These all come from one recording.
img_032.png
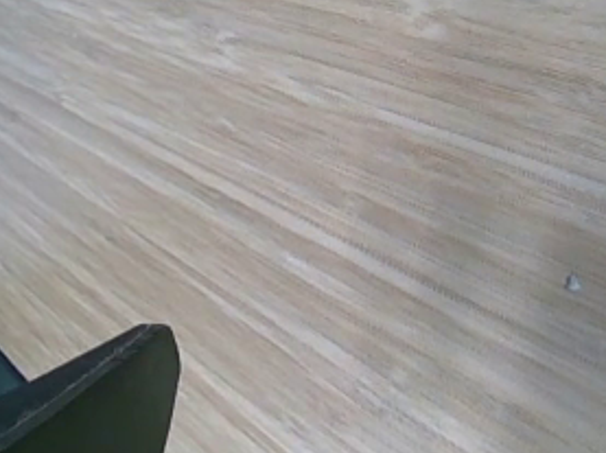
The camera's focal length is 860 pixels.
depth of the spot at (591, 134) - 6.0 inches
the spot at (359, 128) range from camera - 7.9 inches
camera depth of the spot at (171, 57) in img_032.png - 10.4 inches
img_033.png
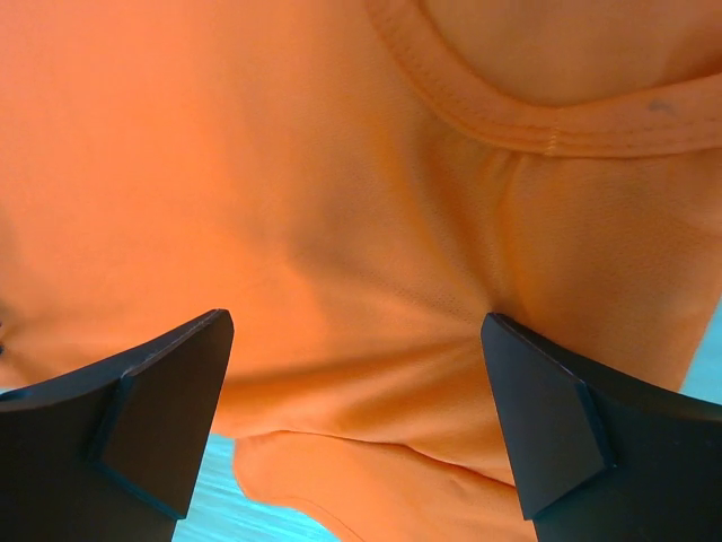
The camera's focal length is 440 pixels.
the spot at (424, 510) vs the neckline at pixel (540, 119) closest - the neckline at pixel (540, 119)
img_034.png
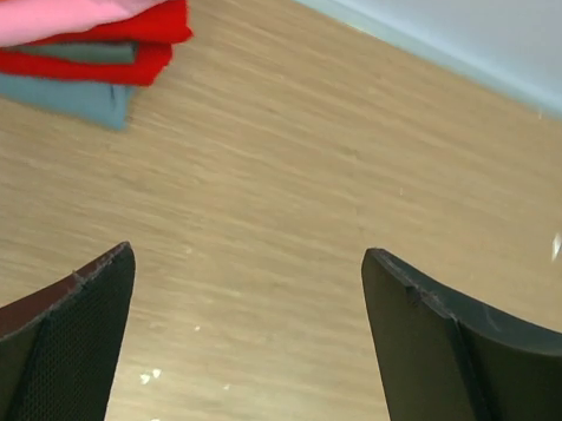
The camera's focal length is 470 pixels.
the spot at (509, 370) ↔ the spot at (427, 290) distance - 1.5 inches
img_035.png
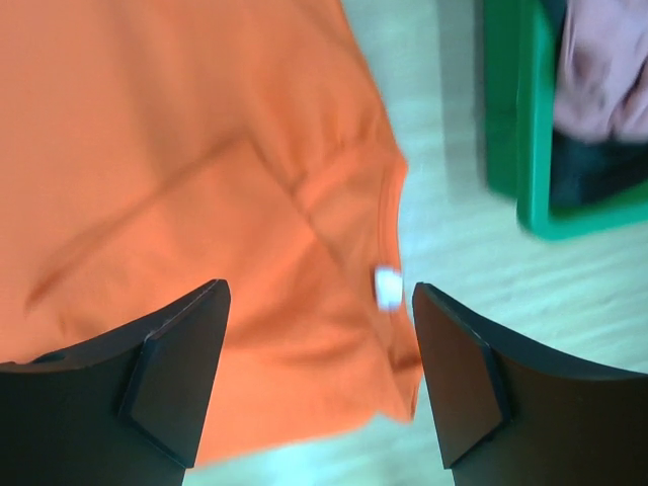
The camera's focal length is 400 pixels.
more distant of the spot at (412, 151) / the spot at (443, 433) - the spot at (412, 151)
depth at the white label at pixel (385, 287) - 10.2 inches
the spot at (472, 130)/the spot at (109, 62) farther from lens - the spot at (472, 130)
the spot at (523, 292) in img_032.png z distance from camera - 6.6 inches
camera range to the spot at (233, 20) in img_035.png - 8.0 inches
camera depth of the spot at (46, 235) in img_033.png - 10.9 inches
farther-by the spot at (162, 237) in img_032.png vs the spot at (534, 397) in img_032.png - 4.5 inches
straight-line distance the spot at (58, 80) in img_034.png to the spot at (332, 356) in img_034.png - 14.3 inches
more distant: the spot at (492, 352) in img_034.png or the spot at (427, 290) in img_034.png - the spot at (427, 290) in img_034.png
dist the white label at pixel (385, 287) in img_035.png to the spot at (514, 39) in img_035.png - 6.2 inches
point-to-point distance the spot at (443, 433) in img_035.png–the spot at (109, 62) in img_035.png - 8.7 inches
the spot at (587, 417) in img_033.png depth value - 3.2 inches
